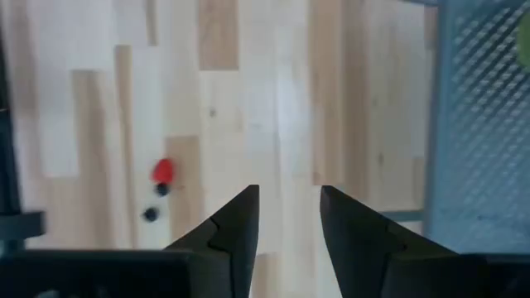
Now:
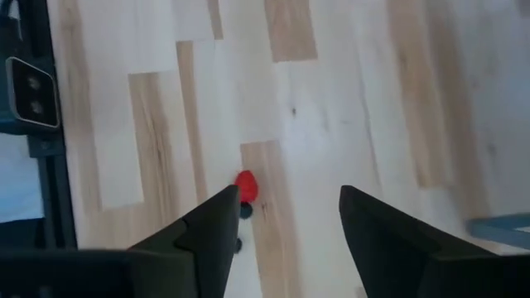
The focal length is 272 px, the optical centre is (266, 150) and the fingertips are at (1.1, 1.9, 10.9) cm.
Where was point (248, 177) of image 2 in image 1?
[168, 164]
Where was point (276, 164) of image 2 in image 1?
[194, 155]
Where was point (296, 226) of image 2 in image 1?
[205, 205]
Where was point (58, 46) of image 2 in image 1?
[8, 38]
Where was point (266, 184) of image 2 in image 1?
[183, 170]
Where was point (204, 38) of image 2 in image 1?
[139, 44]
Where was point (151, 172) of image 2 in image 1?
[87, 153]
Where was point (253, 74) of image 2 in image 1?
[181, 79]
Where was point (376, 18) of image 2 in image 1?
[297, 38]
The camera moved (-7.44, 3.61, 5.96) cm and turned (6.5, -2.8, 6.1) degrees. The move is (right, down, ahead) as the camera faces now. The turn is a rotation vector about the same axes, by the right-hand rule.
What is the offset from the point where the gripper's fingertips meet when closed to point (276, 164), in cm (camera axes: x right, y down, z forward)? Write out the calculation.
In image 1: (194, 155)
Lens distortion: small
Corrected for the turn = (194, 155) rotated by (-6.5, 2.8, -6.1) degrees = (210, 193)
Disparity in x = 210 - 276 = -66 px
Pixels from centre = 210 - 266 = -56 px
Depth = (focal length * move right - pixels from centre * move ahead) / disparity = (272 * (-7.44) - (-56) * 5.96) / (-66) = (-2023.68 - (-333.76)) / (-66) = -1689.92 / (-66) = 25.6 cm
Right of the camera = (x - centre x) * depth / focal length = (276 - 266) * 25.6 / 272 = 0.9 cm
Down from the camera = (y - centre y) * depth / focal length = (164 - 150) * 25.6 / 272 = 1.3 cm
From the fingertips = (right, down, depth) - fingertips = (0.9, 1.3, 25.6) - (1.1, 1.9, 10.9) = (-0.2, -0.6, 14.7) cm
Is that point where the fingertips would close? no
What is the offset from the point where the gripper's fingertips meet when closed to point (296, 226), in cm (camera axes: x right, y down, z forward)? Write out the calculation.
In image 1: (205, 205)
Lens distortion: small
Corrected for the turn = (205, 205) rotated by (-6.5, 2.8, -6.1) degrees = (225, 243)
Disparity in x = 225 - 296 = -71 px
Pixels from centre = 225 - 266 = -41 px
Depth = (focal length * move right - pixels from centre * move ahead) / disparity = (272 * (-7.44) - (-41) * 5.96) / (-71) = (-2023.68 - (-244.36)) / (-71) = -1779.32 / (-71) = 25.1 cm
Right of the camera = (x - centre x) * depth / focal length = (296 - 266) * 25.1 / 272 = 2.8 cm
Down from the camera = (y - centre y) * depth / focal length = (226 - 150) * 25.1 / 272 = 7.0 cm
From the fingertips = (right, down, depth) - fingertips = (2.8, 7.0, 25.1) - (1.1, 1.9, 10.9) = (1.7, 5.1, 14.2) cm
Is that point where the fingertips would close? no
